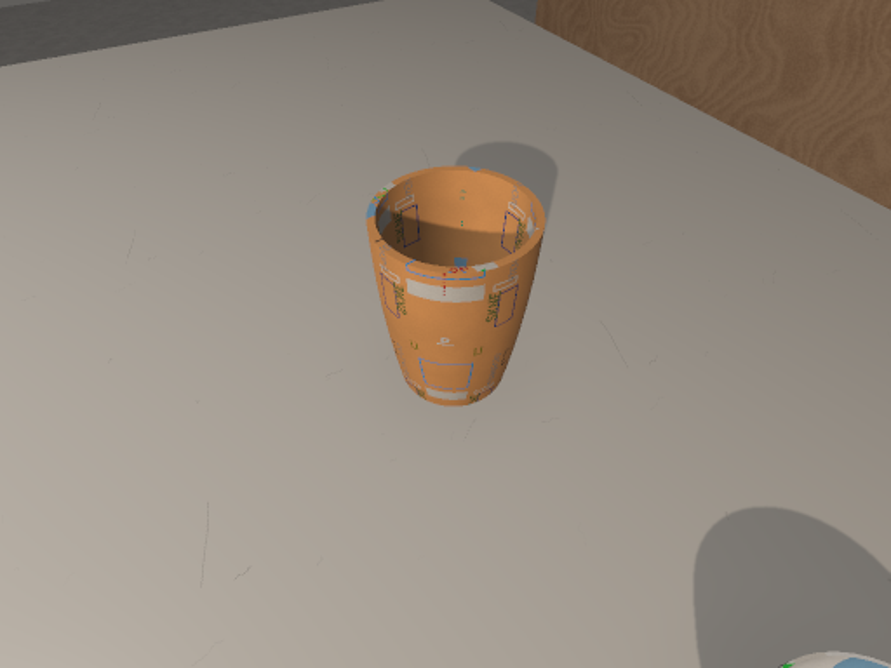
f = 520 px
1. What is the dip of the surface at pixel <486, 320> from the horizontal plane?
About 87°.
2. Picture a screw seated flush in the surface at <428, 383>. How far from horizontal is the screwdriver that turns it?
About 8°.
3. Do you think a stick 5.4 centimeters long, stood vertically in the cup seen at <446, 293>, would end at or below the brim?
Yes.
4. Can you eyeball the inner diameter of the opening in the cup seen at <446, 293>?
About 6.7 centimeters.
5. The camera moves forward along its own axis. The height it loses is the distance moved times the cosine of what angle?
About 41°.
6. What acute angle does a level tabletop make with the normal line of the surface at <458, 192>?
About 1°.
